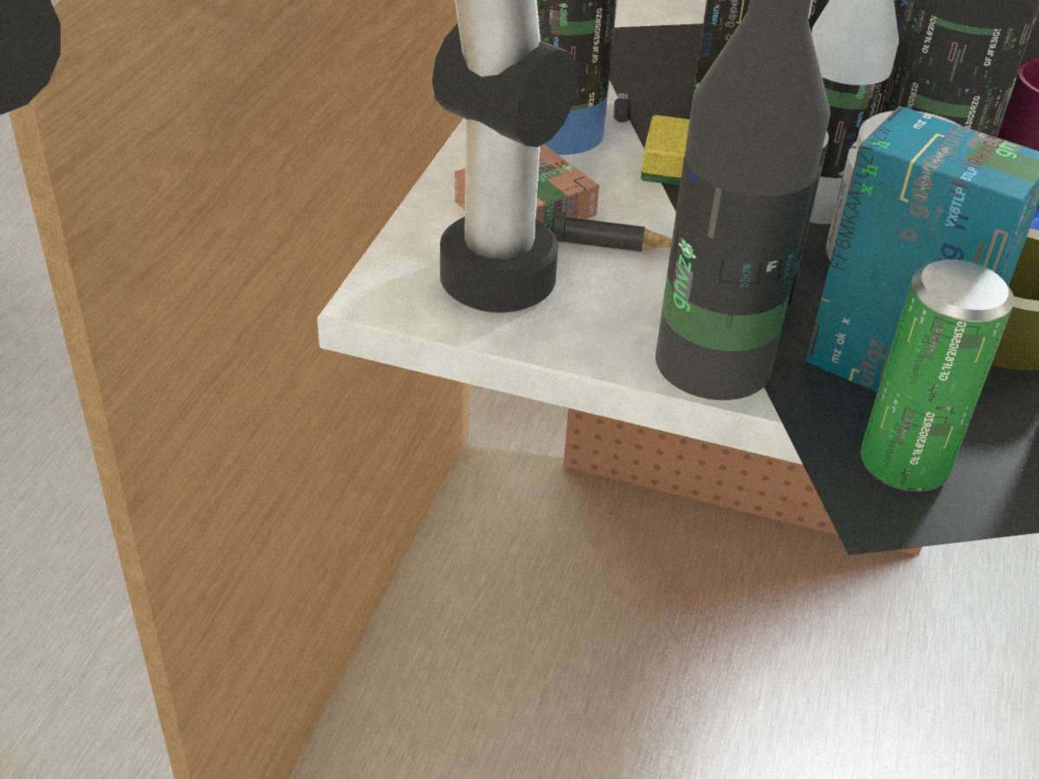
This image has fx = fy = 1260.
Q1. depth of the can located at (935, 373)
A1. 67.7 cm

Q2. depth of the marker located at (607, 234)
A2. 90.3 cm

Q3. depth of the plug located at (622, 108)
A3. 105.1 cm

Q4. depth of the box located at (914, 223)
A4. 72.6 cm

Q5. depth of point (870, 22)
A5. 85.4 cm

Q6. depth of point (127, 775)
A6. 160.1 cm

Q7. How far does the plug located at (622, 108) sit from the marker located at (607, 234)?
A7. 19.4 cm

